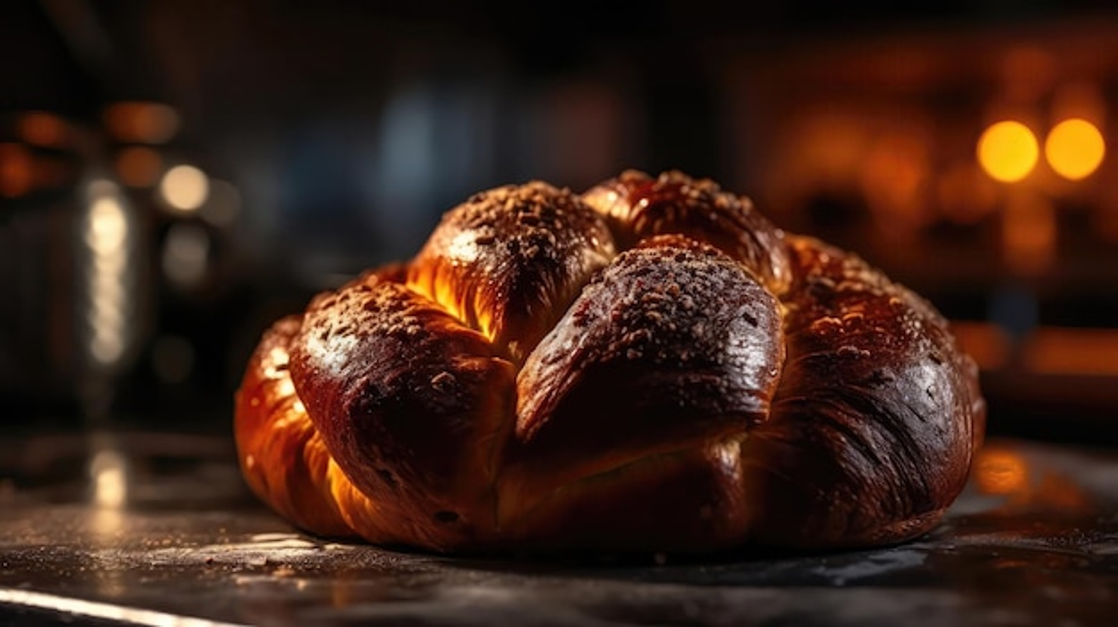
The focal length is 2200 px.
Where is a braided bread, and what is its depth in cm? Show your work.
Location: (615, 386)
Edges: (240, 386), (974, 381)
Apparent size = √((974 - 240)² + (386 - 381)²) = 734 px
Real size ≈ 24.0 cm
Distance from the camera = focal length × real size / apparent size = 2200 × 24.0 / 734 = 71.9 cm
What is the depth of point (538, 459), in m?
0.694
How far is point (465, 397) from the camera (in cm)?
70.5
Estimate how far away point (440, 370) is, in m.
0.710
